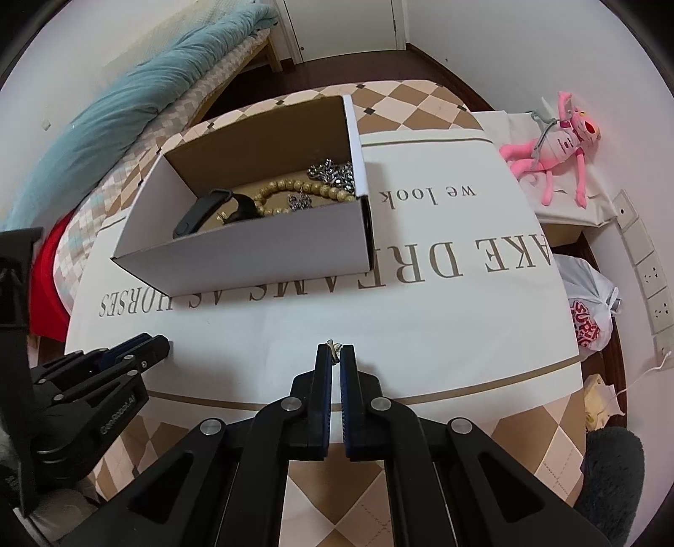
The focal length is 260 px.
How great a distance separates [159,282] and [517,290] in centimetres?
26.2

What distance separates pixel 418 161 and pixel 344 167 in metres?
0.069

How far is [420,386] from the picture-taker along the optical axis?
0.450 feet

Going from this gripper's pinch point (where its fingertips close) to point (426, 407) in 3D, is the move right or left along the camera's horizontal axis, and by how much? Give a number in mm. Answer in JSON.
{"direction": "right", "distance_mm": 52}

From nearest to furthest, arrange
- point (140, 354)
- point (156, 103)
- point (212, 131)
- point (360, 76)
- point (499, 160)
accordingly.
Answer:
1. point (140, 354)
2. point (212, 131)
3. point (499, 160)
4. point (156, 103)
5. point (360, 76)

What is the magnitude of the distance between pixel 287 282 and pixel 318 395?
0.112 m

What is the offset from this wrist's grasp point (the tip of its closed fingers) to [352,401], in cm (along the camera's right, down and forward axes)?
(0.5, 0.0, -5.2)

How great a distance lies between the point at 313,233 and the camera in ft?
0.426

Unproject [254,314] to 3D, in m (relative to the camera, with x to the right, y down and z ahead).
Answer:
(-0.056, 0.020, 0.175)

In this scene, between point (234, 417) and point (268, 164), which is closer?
point (234, 417)

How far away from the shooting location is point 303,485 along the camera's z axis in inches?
4.82

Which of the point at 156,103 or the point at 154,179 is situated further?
the point at 156,103

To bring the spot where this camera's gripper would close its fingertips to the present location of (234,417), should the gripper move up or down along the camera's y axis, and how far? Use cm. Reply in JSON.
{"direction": "down", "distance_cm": 5.0}

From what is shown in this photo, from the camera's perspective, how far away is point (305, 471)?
127 mm

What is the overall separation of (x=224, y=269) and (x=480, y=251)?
0.580ft

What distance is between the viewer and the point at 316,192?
20.5 centimetres

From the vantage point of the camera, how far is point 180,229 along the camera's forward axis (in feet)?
0.483

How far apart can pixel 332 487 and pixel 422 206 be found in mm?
205

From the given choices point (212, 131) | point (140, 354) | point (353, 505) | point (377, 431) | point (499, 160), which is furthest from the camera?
point (499, 160)

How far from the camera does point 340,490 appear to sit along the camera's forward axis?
11.8 centimetres

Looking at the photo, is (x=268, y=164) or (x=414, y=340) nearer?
(x=414, y=340)

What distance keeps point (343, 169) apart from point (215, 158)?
4.64 inches

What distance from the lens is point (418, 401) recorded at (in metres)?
0.134

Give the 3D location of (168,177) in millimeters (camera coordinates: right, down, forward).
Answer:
(-158, -103, 194)

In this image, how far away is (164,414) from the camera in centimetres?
15.4

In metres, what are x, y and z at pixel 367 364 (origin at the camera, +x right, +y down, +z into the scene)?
(0.020, 0.047, 0.149)

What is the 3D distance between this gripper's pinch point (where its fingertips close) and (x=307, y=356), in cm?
3.3
